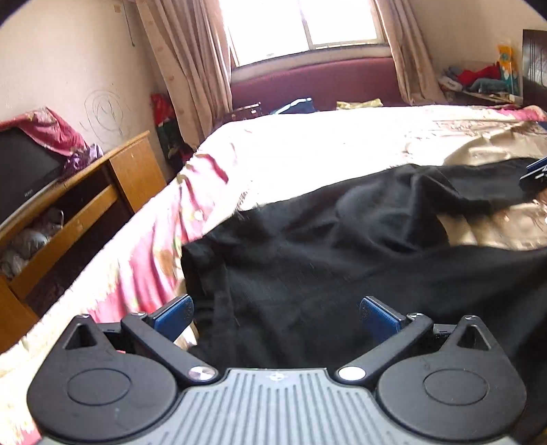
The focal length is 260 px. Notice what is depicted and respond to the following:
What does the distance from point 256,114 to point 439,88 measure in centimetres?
144.8

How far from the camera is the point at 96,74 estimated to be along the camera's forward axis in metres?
1.290

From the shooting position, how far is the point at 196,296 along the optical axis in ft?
0.953

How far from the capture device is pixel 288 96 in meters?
1.856

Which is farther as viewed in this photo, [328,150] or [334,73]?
[334,73]

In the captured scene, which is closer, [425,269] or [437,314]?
[437,314]

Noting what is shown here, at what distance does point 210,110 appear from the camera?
1.923 metres

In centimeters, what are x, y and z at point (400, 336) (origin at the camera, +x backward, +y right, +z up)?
(-7.4, 4.4, -3.9)

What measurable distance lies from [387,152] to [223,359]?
0.540 m

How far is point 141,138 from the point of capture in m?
1.132

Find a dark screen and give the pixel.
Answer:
(22,178)

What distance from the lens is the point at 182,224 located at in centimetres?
46.9

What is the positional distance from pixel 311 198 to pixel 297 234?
82mm

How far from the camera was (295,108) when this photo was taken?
63.36 inches

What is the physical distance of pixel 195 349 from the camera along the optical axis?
0.710 feet

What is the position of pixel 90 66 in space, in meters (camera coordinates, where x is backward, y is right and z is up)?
(-1.218, -1.295, 1.136)

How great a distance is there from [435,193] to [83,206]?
3.693ft

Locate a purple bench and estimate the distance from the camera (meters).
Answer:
(315, 80), 1.797 meters

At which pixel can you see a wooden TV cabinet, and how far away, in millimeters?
(102,191), 880 millimeters

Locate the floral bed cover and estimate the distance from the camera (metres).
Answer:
(325, 147), 0.642 metres

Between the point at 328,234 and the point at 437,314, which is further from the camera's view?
the point at 328,234
